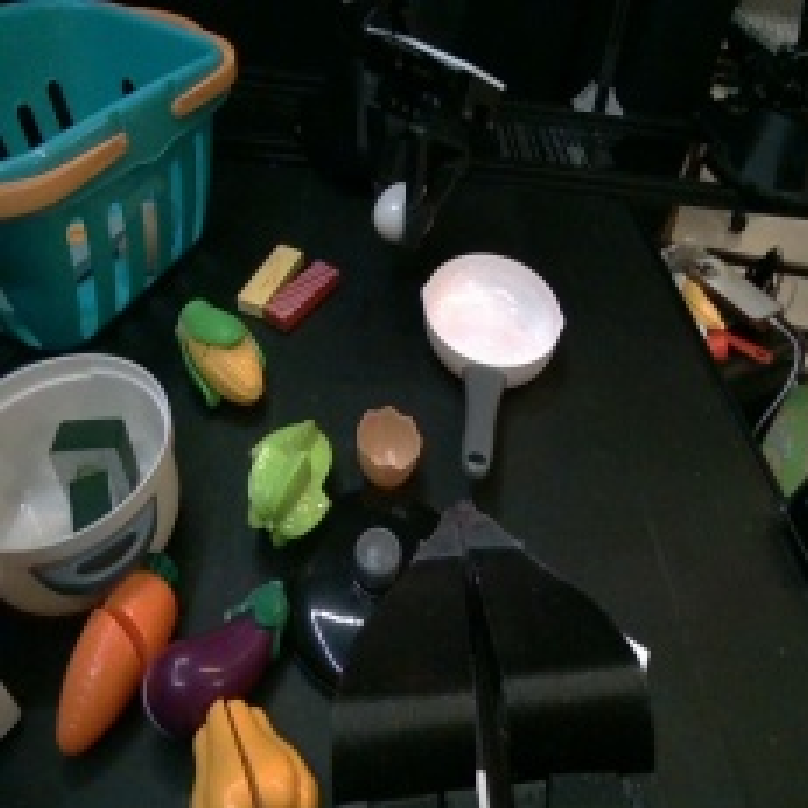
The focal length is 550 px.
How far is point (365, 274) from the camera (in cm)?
51.4
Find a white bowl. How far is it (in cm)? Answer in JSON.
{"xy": [26, 568], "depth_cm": 25.7}
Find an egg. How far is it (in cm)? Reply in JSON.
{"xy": [400, 211], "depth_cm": 43.5}
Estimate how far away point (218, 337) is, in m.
0.38
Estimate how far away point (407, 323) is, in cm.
48.0
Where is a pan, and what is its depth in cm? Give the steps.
Location: (487, 316)
Endpoints: (451, 371), (556, 343)
Size in pixels = sqrt((556 - 451)^2 + (371 - 343)^2) = 109 px
Physical size ≈ 8.9 cm
Depth = focal length * physical size / size in pixels = 550 * 8.9 / 109 = 44.9 cm
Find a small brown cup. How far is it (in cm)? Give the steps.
Location: (386, 445)
Endpoints: (358, 447), (421, 447)
Size in pixels = 421 - 358 = 63 px
Physical size ≈ 4.1 cm
Depth = focal length * physical size / size in pixels = 550 * 4.1 / 63 = 35.8 cm
